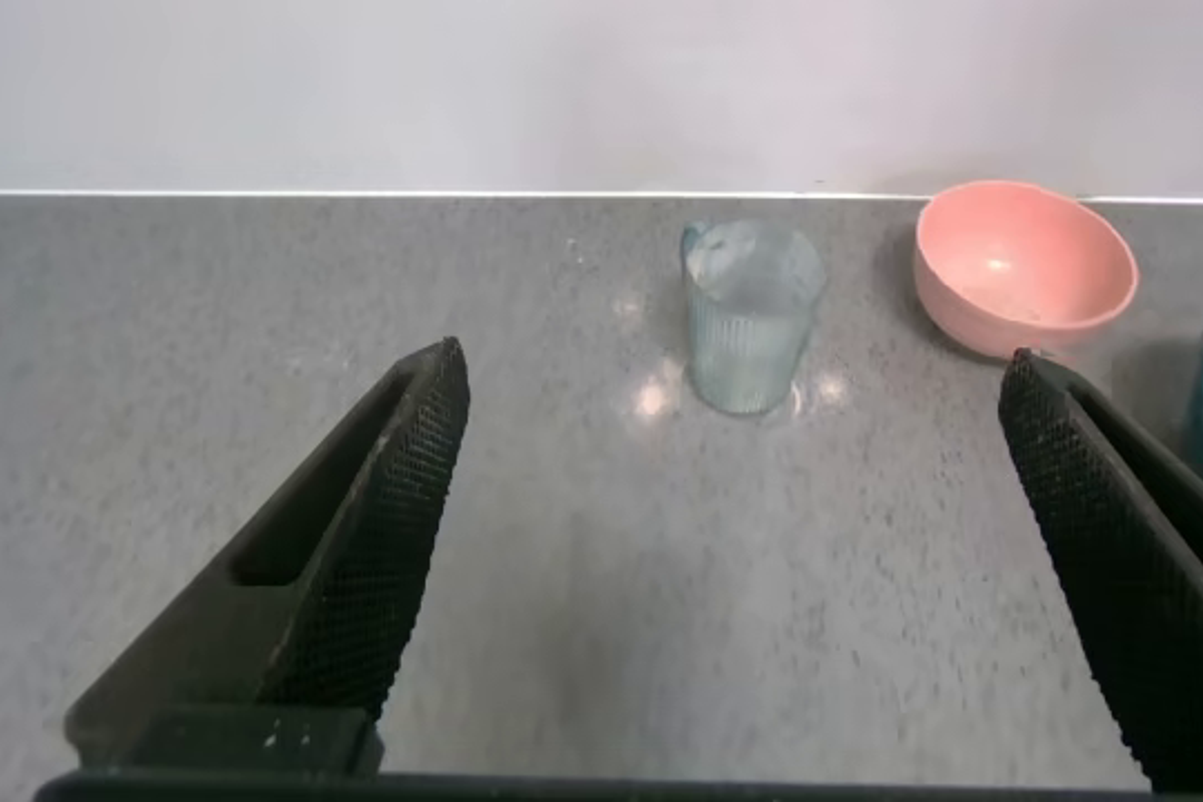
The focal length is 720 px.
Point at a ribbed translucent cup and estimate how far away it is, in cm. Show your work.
Pixel: (756, 279)
Opposite edges: (751, 220), (763, 411)
Span in the image = sqrt((763 - 751)^2 + (411 - 220)^2) = 191 px
Physical span ≈ 12.4 cm
Depth = focal length * physical span / span in the image = 720 * 12.4 / 191 = 46.7 cm
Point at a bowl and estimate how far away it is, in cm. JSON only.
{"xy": [1028, 275], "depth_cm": 53.4}
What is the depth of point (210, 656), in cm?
6.6
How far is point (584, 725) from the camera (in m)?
0.369
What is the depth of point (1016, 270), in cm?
53.7
